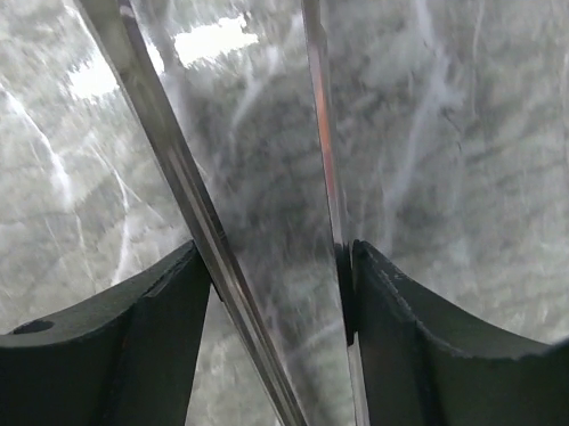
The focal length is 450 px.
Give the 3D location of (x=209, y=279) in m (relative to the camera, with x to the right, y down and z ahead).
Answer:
(-0.024, 0.021, 0.145)

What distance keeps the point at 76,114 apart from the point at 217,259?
64mm

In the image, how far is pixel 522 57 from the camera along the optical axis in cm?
12.9

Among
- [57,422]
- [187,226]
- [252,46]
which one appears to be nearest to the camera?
[57,422]

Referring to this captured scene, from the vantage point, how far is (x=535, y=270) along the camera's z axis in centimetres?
15.8

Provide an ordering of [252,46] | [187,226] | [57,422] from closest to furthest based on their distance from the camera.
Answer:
[57,422], [252,46], [187,226]

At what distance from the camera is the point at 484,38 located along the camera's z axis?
5.01 inches

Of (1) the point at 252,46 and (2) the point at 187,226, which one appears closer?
(1) the point at 252,46

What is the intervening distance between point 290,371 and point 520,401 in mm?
142

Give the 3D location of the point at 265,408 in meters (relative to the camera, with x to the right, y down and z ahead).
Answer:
(-0.008, 0.080, 0.185)

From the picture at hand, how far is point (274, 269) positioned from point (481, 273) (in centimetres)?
7.5

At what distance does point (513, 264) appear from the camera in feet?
0.515

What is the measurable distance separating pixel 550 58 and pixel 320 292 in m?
0.106

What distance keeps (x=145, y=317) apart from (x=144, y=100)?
0.074 m

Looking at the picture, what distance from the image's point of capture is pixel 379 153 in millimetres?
142

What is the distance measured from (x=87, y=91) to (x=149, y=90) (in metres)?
0.019

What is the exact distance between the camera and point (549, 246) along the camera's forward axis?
0.506 feet

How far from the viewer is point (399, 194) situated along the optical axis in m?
0.147

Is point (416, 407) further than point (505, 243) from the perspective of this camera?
No

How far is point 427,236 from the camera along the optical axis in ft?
0.503

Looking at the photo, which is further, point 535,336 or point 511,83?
point 535,336

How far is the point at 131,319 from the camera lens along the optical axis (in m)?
0.084

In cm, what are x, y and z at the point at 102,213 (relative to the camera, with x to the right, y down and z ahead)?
(-6.1, 0.0, 15.2)
